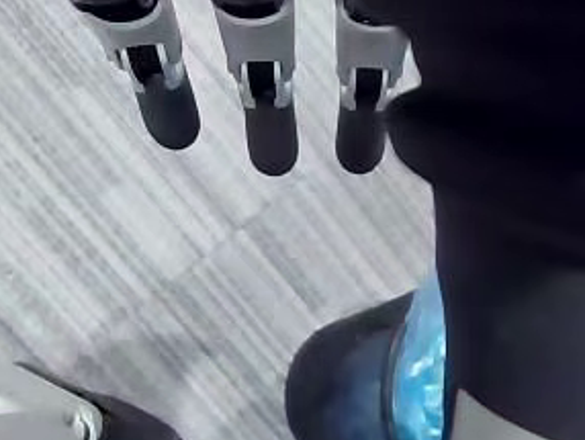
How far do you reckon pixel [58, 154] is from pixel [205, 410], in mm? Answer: 277
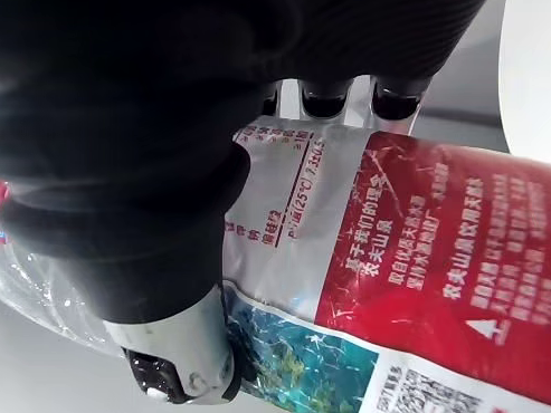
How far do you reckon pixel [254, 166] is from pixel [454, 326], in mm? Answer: 59
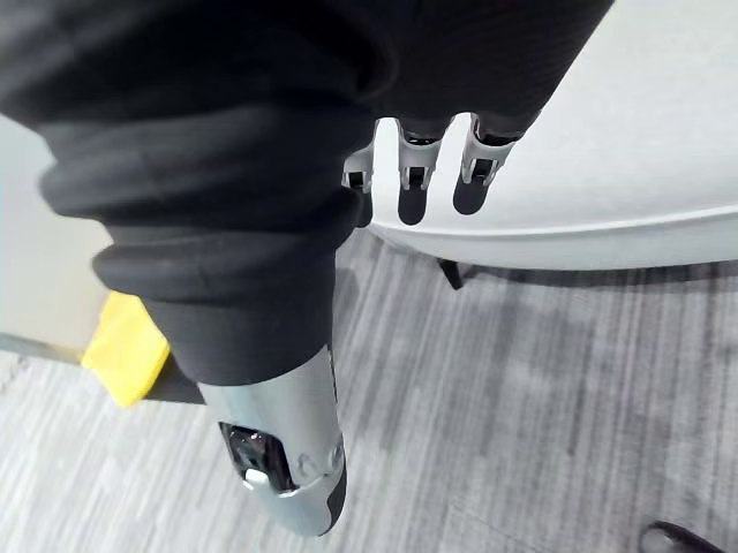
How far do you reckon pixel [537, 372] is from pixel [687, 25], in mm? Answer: 494
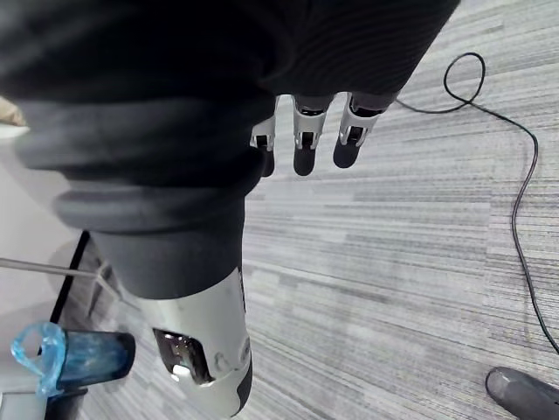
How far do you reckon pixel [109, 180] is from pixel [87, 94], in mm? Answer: 14
